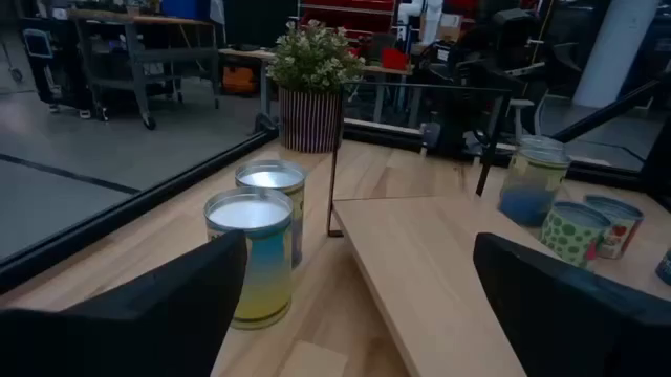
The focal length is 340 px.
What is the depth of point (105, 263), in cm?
33.5
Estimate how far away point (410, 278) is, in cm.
28.5
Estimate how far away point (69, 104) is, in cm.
352.7
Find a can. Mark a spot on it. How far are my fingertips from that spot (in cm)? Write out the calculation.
Where the fingertips would meet: at (369, 250), depth ≈ 11.0 cm
Can: at (247, 208), depth ≈ 26.5 cm
Forward = object depth - fingertip depth = 26.5 - 11.0 = 15.5 cm
Right of the fingertips ≈ -8.0 cm
Down from the fingertips ≈ -0.5 cm
Straight-line distance = √(forward² + right² + down²) = √(15.5² + (-8.0)² + (-0.5)²) = 17.4 cm
